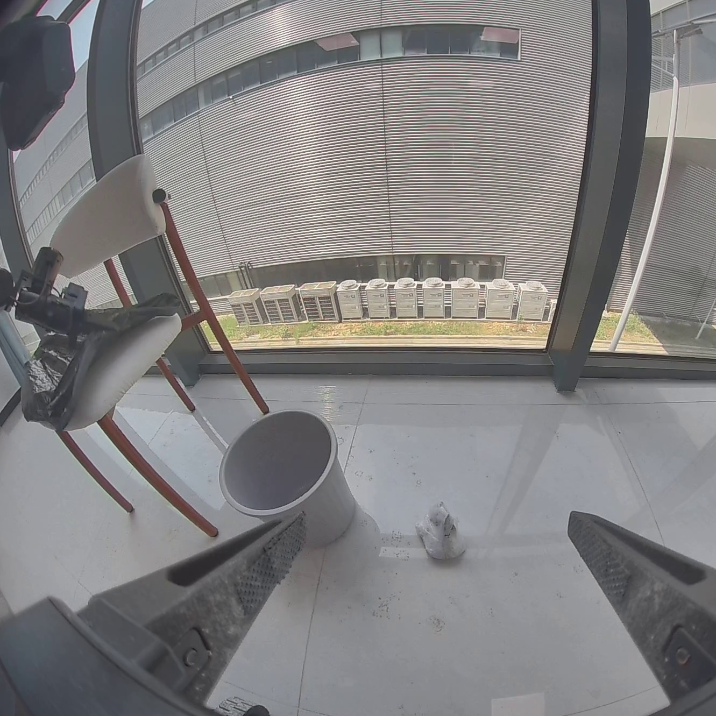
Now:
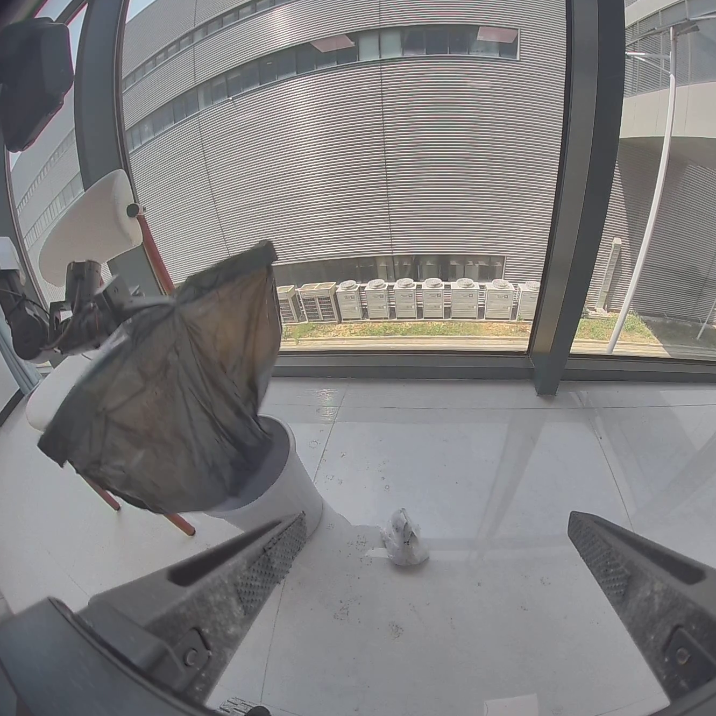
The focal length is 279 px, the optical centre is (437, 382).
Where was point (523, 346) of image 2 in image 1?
[537, 344]
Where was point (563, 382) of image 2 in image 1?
[576, 378]
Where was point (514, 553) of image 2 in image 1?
[540, 542]
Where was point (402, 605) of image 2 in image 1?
[436, 596]
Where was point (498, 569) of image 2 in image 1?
[527, 557]
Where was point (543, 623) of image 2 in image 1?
[571, 608]
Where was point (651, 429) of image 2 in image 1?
[660, 424]
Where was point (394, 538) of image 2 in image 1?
[427, 529]
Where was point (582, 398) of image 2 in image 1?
[595, 394]
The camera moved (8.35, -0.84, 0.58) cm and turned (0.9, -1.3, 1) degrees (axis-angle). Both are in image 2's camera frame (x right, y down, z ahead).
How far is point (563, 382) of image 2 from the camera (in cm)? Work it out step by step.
In image 1: (576, 378)
Lens distortion: too large to triangulate
Estimated depth ≈ 94.4 cm
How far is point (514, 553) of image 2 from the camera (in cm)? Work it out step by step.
In image 1: (540, 542)
Lens distortion: too large to triangulate
Estimated depth ≈ 52.8 cm
